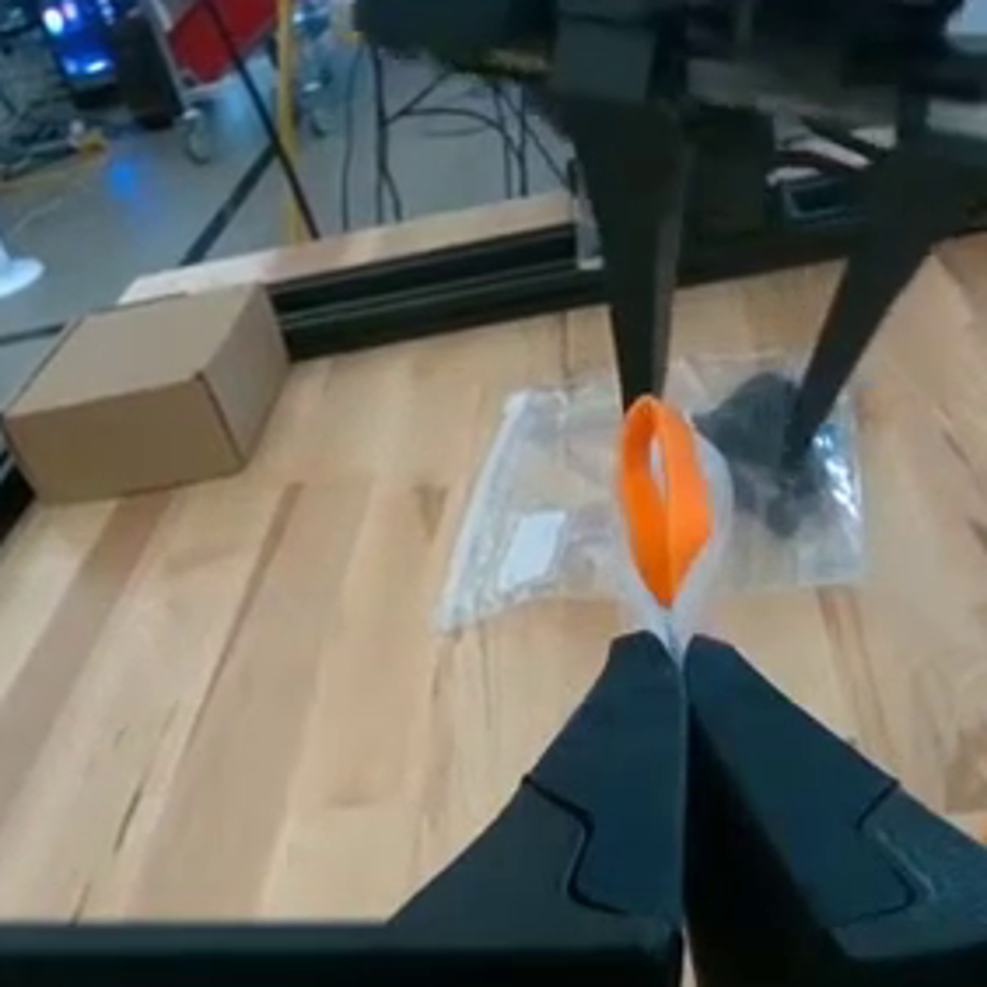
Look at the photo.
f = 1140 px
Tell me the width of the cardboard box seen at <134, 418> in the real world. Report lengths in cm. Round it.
14 cm
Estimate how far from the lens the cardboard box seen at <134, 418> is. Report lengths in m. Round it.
0.52 m
